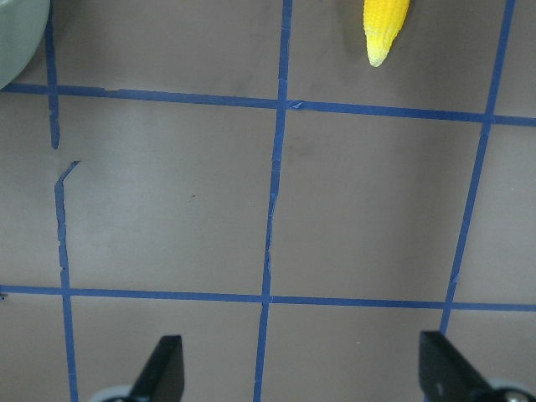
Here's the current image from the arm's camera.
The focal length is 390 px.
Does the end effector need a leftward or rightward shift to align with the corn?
Right
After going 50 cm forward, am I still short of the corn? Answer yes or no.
No
